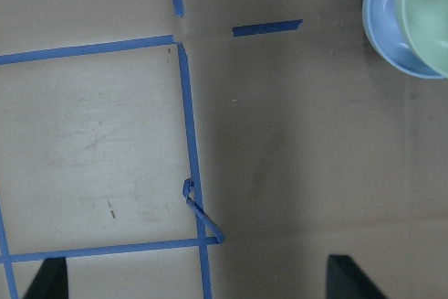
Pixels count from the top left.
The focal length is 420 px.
### How much must you move, and which ways, to put your fingers on the blue bowl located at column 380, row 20 (cm)?
right: 19.4 / up: 11.6 / forward: 26.1

